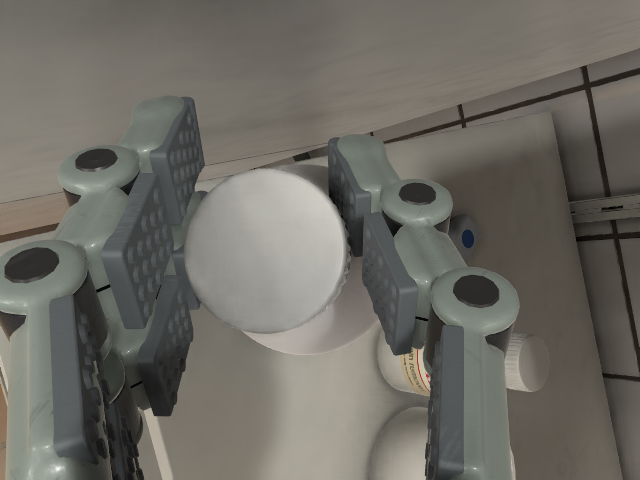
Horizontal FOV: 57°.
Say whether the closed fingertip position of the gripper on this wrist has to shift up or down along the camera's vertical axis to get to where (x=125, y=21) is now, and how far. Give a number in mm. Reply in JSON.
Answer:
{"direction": "up", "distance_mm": 40}

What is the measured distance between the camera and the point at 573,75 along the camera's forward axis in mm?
611

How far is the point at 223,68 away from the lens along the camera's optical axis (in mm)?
214

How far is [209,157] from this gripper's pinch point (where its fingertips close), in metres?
0.443

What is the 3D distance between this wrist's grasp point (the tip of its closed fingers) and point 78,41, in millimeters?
60

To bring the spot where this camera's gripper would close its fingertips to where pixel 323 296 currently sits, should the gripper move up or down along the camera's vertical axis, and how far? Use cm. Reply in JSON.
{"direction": "down", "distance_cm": 2.4}

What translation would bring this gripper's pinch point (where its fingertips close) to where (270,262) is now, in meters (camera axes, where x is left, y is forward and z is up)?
(-0.002, -0.018, -0.017)

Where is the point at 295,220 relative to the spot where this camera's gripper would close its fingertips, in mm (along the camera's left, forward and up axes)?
(-7, -18, -8)

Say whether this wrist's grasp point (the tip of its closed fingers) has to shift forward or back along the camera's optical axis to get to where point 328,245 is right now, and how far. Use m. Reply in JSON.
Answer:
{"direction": "back", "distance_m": 0.019}

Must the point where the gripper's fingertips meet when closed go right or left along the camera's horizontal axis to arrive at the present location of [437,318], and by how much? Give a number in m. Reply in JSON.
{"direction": "right", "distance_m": 0.033}

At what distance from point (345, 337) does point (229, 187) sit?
79mm

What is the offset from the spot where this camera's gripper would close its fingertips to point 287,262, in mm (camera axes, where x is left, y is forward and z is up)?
(-6, -19, -17)

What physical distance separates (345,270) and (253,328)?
0.076 feet

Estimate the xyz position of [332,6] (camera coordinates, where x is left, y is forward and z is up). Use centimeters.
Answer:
(-0.4, 16.9, 6.7)

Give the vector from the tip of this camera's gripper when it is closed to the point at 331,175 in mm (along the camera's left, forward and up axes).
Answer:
(-15, 2, 4)

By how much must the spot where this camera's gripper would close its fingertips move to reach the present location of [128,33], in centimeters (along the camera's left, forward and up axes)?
(3.6, 0.6, 4.0)

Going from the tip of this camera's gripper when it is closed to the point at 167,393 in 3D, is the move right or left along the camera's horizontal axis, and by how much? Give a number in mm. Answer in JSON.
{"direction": "left", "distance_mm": 18}

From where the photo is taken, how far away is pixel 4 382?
702mm

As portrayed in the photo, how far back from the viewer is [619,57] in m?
0.574
